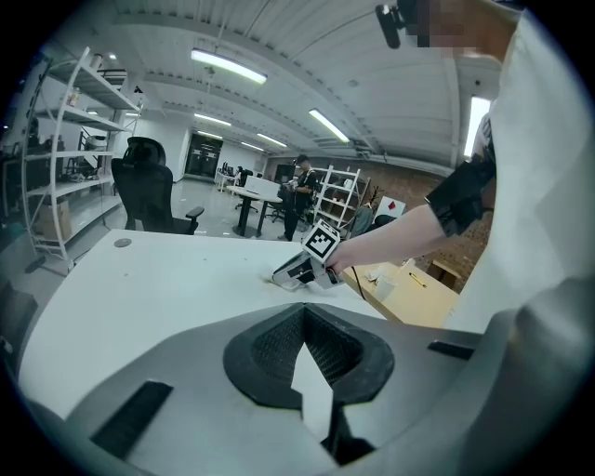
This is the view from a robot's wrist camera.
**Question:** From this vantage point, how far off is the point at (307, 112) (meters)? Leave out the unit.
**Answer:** 2.696

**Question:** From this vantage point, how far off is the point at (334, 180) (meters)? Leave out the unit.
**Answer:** 4.027

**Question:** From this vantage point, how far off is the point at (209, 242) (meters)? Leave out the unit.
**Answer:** 0.451

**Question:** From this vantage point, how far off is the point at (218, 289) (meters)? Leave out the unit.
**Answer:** 0.286

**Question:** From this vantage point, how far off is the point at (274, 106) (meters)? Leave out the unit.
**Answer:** 2.715

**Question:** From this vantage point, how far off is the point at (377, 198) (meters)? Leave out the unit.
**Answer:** 3.337

